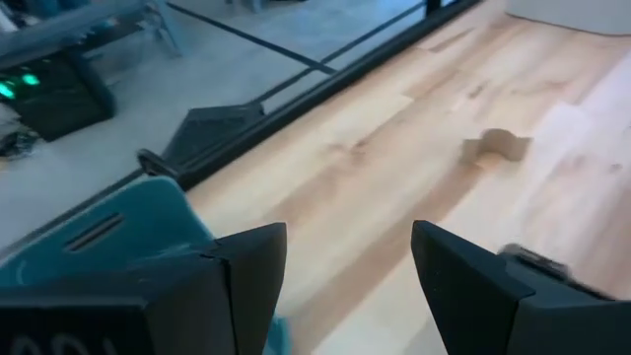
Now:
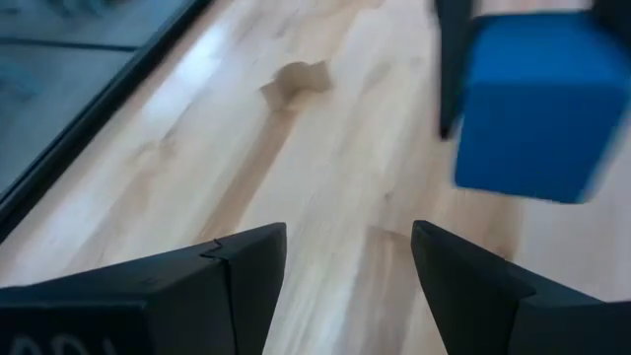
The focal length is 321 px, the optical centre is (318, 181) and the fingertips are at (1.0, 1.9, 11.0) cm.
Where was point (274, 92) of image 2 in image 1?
[473, 147]
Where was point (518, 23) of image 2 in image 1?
out of view
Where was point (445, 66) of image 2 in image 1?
out of view
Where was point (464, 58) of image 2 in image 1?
out of view
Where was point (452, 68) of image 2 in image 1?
out of view
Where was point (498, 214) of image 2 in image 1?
out of view
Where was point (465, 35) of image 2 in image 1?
out of view
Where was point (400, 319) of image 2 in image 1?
out of view
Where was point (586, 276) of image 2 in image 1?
out of view
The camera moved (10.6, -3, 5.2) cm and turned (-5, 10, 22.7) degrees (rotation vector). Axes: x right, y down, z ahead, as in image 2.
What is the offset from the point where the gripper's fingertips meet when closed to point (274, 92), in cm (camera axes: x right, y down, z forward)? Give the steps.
Match in image 1: (473, 147)
Lens distortion: small
Without the rotation = (473, 147) rotated by (5, -10, -22.7) degrees = (383, 77)
Shift in x = 383 - 274 = 109 px
Pixels from centre = 383 - 318 = 65 px
Depth = (focal length · move right - pixels from centre · move ahead) / shift = (321 · 10.6 - 65 · 5.2) / 109 = (3402.6 - 338) / 109 = 3064.6 / 109 = 28.1 cm
Right of the camera = (x - centre x) · depth / focal length = (274 - 318) · 28.1 / 321 = -3.9 cm
Down from the camera = (y - centre y) · depth / focal length = (92 - 181) · 28.1 / 321 = -7.8 cm
From the fingertips = (right, down, depth) - fingertips = (-3.9, -7.8, 28.1) - (1.0, 1.9, 11.0) = (-4.9, -9.7, 17.1) cm
Between the fingers? no
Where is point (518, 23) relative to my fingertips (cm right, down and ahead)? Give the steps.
Match in image 1: out of view, so can't triangulate
Estimated depth ≈ 9.0 cm
Right of the camera = (x - centre x) · depth / focal length = (518 - 318) · 9.0 / 321 = 5.6 cm
Down from the camera = (y - centre y) · depth / focal length = (23 - 181) · 9.0 / 321 = -4.4 cm
From the fingertips = (right, down, depth) - fingertips = (5.6, -4.4, 9.0) - (1.0, 1.9, 11.0) = (4.6, -6.3, -2.0) cm
Between the fingers? no
